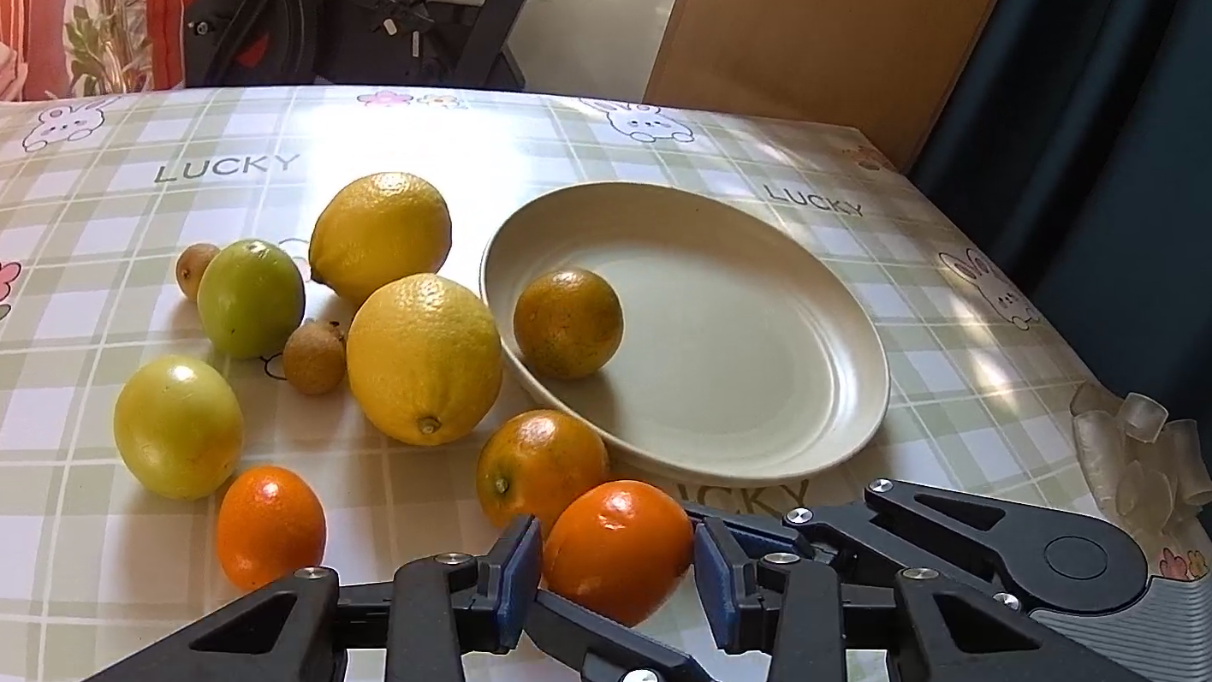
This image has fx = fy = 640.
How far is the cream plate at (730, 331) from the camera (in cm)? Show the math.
Actual span ≈ 18.2 cm
Edges: (511, 215), (858, 453)
Apparent span = √((858 − 511)² + (453 − 215)²) = 421 px
Distance = focal length × actual span ÷ apparent span = 640 × 18.2 ÷ 421 = 27.7 cm
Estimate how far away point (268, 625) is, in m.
0.079
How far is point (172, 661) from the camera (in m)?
0.060
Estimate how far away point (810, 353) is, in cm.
30.9
